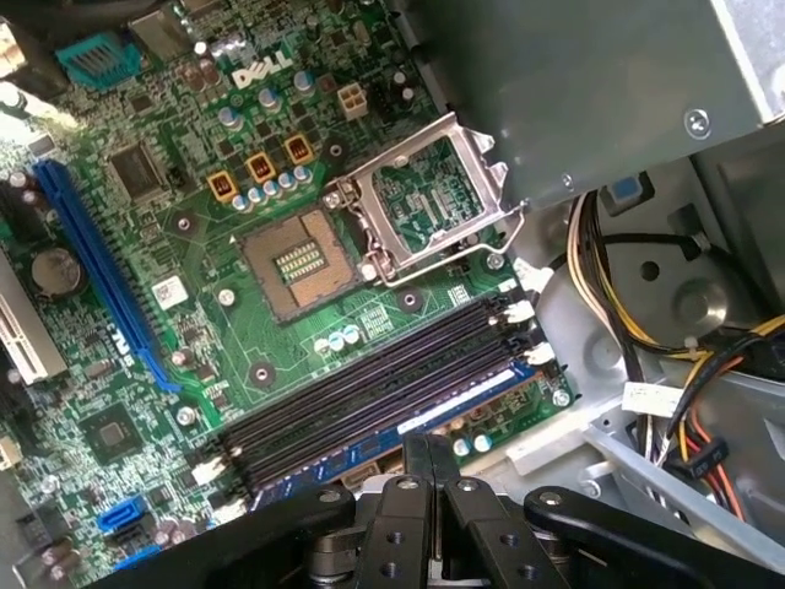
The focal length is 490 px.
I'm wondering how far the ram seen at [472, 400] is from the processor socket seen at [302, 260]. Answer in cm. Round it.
9 cm.
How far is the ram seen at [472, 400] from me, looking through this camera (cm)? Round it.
19 cm.
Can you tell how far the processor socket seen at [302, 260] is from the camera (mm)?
215 mm.
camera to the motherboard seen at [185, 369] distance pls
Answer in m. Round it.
0.22 m.
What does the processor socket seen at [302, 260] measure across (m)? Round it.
0.04 m.
